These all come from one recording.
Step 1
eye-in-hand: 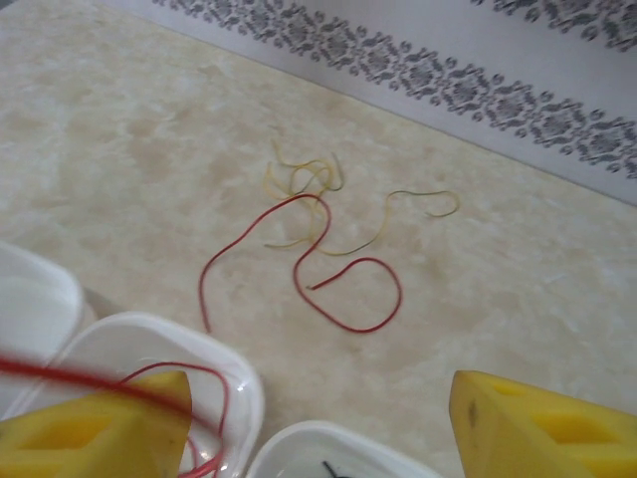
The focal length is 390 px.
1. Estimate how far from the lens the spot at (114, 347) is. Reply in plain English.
The distance between the lens and the spot at (114, 347) is 33.6 cm.
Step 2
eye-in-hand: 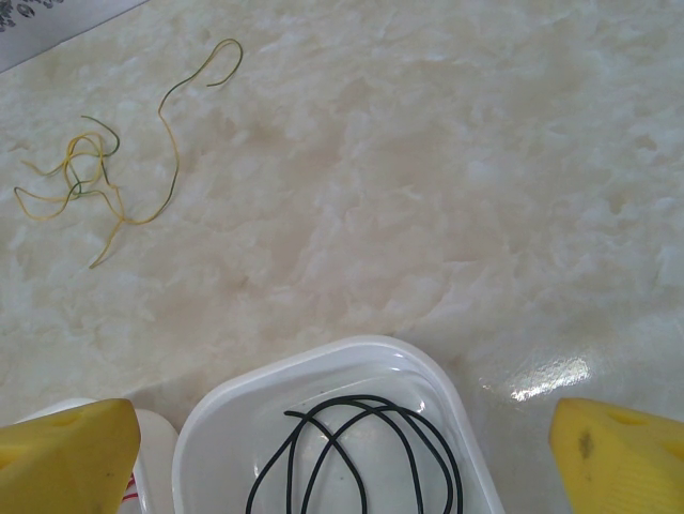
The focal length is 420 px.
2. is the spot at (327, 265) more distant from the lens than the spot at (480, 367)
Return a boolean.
True
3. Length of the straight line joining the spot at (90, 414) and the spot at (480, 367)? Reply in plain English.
The 3D distance between the spot at (90, 414) and the spot at (480, 367) comes to 23.5 cm.
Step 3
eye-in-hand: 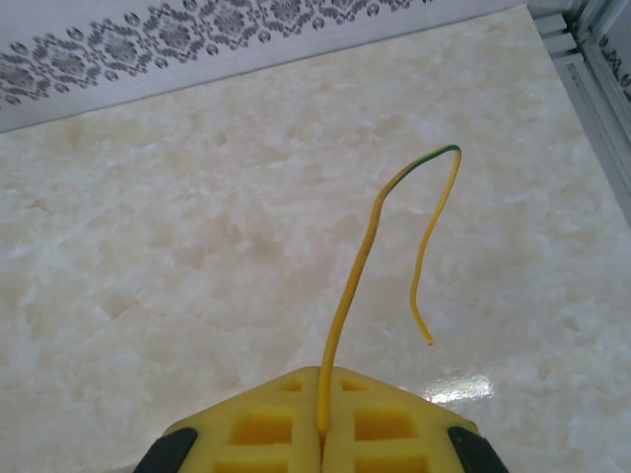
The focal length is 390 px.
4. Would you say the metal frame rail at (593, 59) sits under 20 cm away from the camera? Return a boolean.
False
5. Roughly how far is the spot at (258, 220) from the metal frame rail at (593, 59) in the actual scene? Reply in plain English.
The vector from the spot at (258, 220) to the metal frame rail at (593, 59) has a length of 41.8 cm.
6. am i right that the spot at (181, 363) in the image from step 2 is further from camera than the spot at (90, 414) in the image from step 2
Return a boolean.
True
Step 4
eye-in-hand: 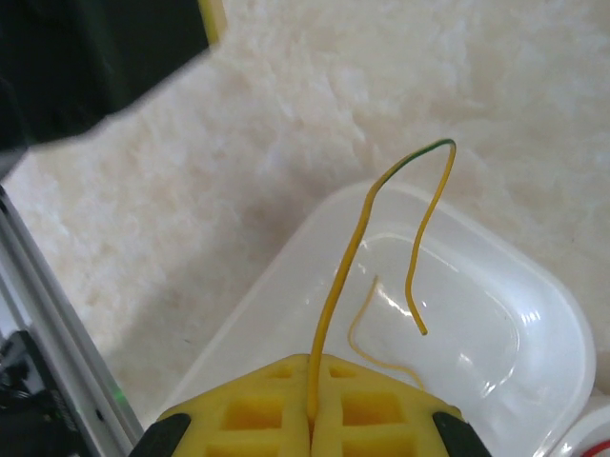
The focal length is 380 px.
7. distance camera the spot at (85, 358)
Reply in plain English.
The camera depth at the spot at (85, 358) is 34.4 cm.
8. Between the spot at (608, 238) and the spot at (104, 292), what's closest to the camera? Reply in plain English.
Of the two, the spot at (608, 238) and the spot at (104, 292), the one nearest the camera is the spot at (608, 238).
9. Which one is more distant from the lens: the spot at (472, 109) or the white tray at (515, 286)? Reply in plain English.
Depth comparison of the spot at (472, 109) and the white tray at (515, 286): the farther is the spot at (472, 109).
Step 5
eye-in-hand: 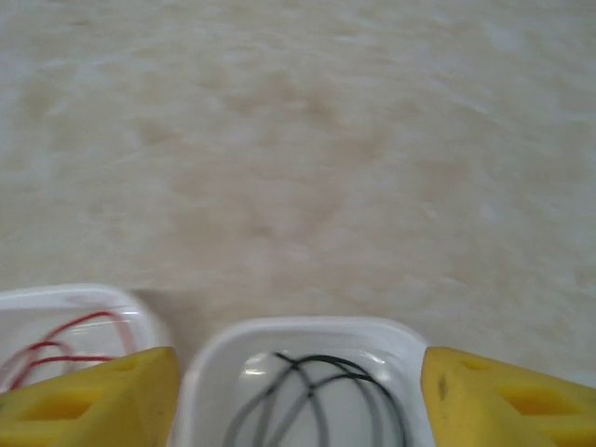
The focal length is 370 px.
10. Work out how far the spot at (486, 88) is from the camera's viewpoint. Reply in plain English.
From the look of it, the spot at (486, 88) is 36.0 cm from the camera.
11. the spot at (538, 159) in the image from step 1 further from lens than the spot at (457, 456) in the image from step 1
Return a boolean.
True
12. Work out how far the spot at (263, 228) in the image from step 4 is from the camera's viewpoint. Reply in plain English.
The distance between the lens and the spot at (263, 228) in the image from step 4 is 30.9 cm.
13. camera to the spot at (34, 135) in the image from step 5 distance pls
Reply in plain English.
The camera depth at the spot at (34, 135) in the image from step 5 is 35.3 cm.
